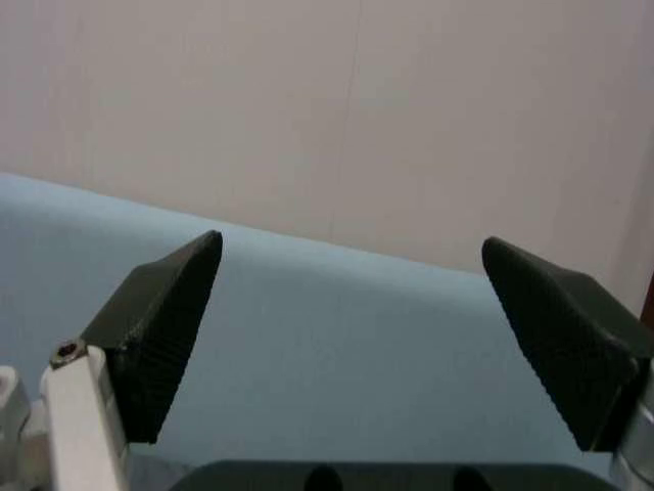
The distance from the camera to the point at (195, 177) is 29.9 inches.
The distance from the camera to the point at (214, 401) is 27.6 inches.
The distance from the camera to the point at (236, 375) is 27.3 inches.
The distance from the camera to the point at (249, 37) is 28.3 inches.
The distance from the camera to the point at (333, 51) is 28.7 inches.
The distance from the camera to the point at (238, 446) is 28.3 inches.
